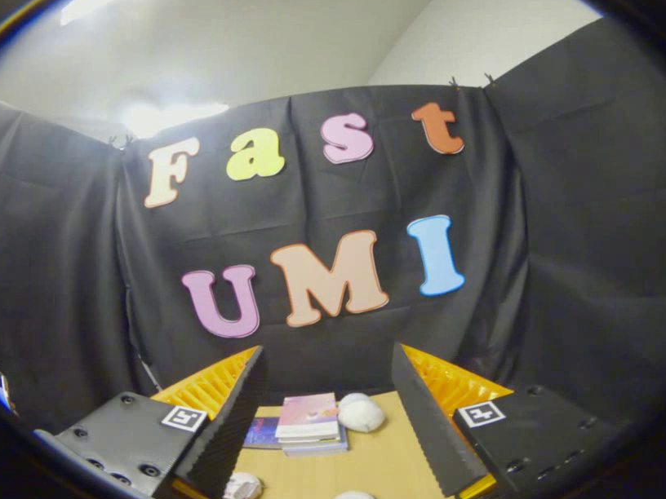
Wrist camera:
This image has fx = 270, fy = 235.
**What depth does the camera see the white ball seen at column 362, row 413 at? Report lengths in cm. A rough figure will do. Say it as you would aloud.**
fifty-eight centimetres

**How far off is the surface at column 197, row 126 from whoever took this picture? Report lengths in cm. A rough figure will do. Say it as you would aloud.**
one hundred centimetres

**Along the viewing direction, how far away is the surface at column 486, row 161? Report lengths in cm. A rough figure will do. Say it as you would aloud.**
ninety-four centimetres

